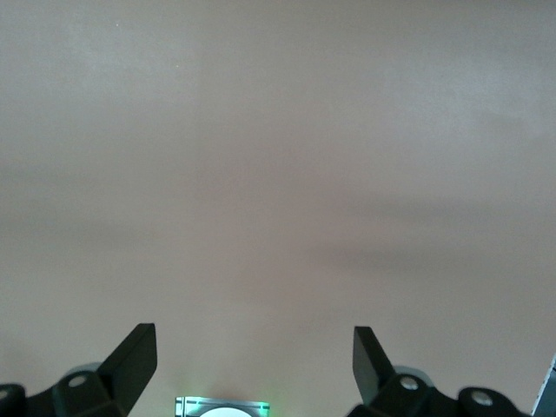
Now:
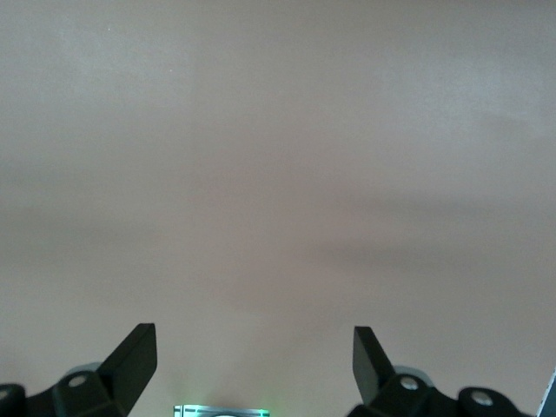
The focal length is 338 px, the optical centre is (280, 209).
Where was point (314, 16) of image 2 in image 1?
[318, 14]
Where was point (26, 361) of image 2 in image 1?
[30, 352]
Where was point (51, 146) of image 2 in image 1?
[58, 139]
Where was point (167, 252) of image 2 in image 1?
[170, 245]
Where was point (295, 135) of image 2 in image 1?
[299, 131]
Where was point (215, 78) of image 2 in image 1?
[221, 74]
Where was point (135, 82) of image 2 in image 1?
[142, 77]
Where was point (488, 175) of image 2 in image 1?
[487, 173]
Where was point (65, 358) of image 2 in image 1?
[68, 349]
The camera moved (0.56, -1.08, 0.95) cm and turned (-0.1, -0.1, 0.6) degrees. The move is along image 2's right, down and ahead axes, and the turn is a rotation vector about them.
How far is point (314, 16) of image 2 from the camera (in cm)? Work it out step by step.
Same point in image 1: (318, 14)
Lens distortion: small
With the camera's turn undone = (318, 14) rotated by (0.1, 0.1, -0.6) degrees = (317, 13)
Disparity in x = 317 - 314 = 3 px, too small to triangulate
Depth by eye ≈ 49.9 cm
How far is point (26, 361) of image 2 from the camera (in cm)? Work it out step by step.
Same point in image 1: (30, 352)
Lens distortion: small
With the camera's turn undone = (30, 352) rotated by (0.1, 0.1, -0.6) degrees = (33, 354)
Disparity in x = 33 - 26 = 7 px, too small to triangulate
Depth by eye ≈ 65.1 cm
